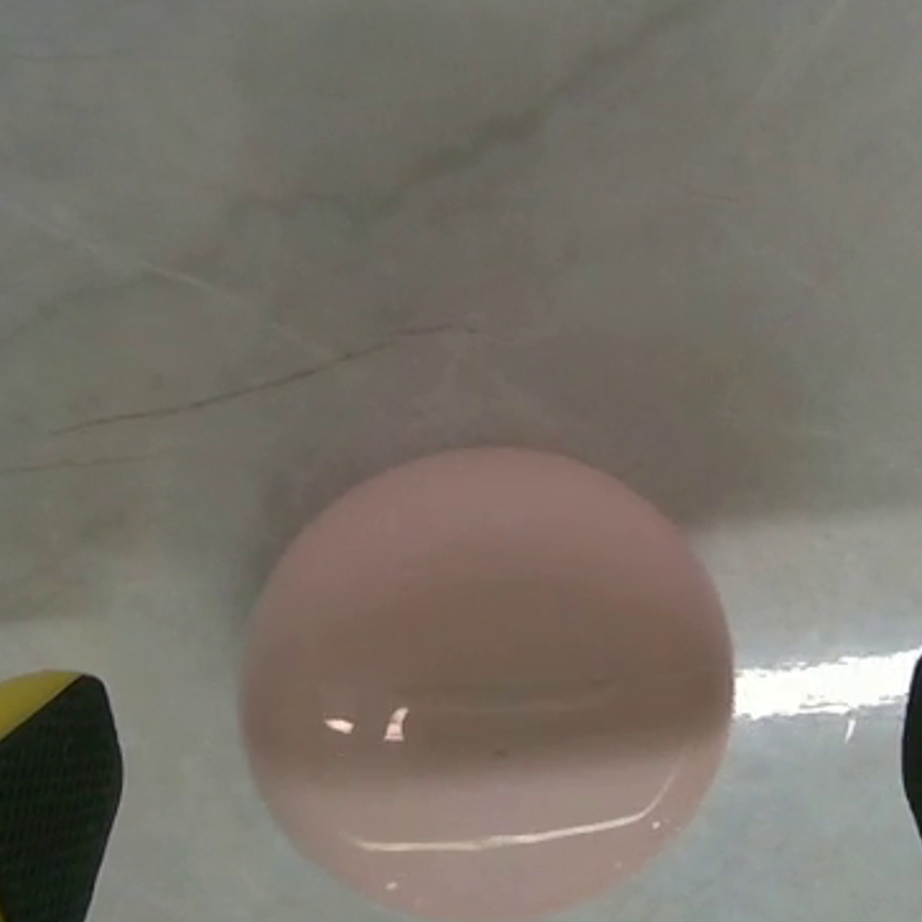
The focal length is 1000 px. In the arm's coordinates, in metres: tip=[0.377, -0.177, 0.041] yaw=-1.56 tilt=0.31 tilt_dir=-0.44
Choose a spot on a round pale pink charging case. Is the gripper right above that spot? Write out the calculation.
Round pale pink charging case: at (485, 686)
Where the gripper would land: (514, 723)
Offset right in the picture ≈ -0.002 m
Offset up in the picture ≈ 0.004 m
Picture right, in the arm's axes = (cos(yaw), sin(yaw)) = (cos(-1.56), sin(-1.56)) = (0.011, -1.000)
Picture up, in the arm's axes = (-sin(yaw), cos(yaw)) = (1.000, 0.011)
Move = offset right × picture right + offset up × picture up = -0.002 × (0.011, -1.000) + 0.004 × (1.000, 0.011) = (0.004, 0.002) m
New position = tip + move = (0.377, -0.177) + (0.004, 0.002) = (0.381, -0.175) m
Length of the move = √(0.004² + 0.002²) = 0.004 m
Lined up (within 0.02 m)? 0.004 < 0.02, so yes
